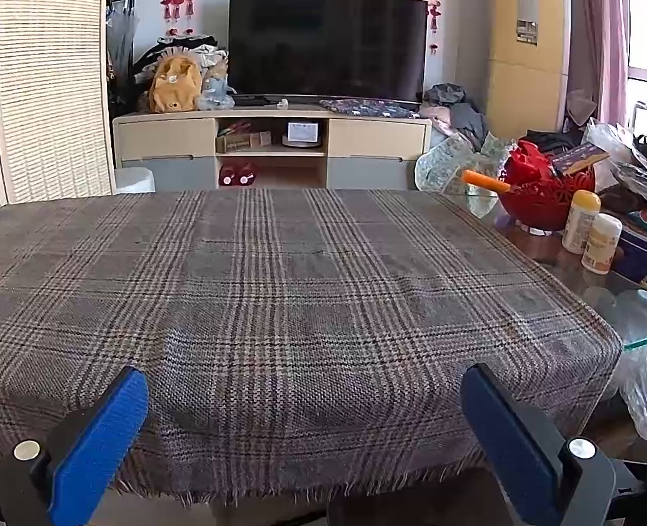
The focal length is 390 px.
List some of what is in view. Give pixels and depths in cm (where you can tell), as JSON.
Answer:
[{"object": "plaid tablecloth", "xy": [232, 296], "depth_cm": 38.7}, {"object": "dark trash bin", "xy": [344, 521]}]

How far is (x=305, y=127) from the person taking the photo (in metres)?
1.670

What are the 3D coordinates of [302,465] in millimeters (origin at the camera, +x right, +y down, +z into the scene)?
(-17, 175, 300)

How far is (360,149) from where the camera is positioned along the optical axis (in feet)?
5.579

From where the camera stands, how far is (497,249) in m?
0.533

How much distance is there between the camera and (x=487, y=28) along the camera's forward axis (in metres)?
1.920

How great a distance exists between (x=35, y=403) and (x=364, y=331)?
0.980ft

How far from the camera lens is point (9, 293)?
0.347 metres

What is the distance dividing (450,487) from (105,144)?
1.363 m

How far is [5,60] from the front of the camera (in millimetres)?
631

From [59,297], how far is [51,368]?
125mm

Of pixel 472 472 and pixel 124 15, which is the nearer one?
pixel 472 472

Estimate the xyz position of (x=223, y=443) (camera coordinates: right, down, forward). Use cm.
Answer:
(-7.7, 14.2, 27.2)

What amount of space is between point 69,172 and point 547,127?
85.20 inches

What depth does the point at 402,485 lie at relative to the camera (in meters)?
0.348

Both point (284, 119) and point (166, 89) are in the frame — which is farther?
point (284, 119)

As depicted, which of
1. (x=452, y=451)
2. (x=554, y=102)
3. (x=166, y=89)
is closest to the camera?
(x=452, y=451)

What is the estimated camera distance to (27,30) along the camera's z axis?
0.665 m
